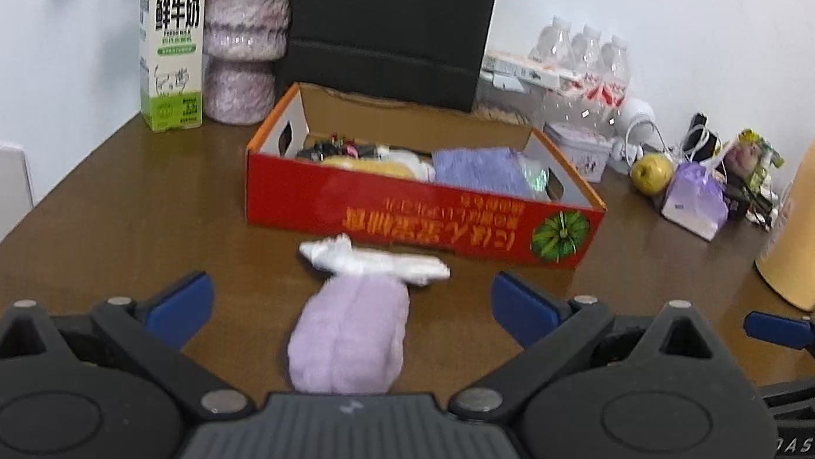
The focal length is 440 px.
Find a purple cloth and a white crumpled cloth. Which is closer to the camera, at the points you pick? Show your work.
Purple cloth: pixel (479, 167), depth ≈ 44.8 cm
White crumpled cloth: pixel (374, 260), depth ≈ 30.5 cm
Comparison: 30.5 < 44.8
Answer: white crumpled cloth
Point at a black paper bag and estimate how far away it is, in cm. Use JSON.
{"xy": [397, 0], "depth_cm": 52.0}
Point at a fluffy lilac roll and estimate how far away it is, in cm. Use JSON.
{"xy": [350, 333], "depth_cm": 21.6}
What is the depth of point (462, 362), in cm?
26.8
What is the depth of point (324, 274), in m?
0.335
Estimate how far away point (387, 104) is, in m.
0.554
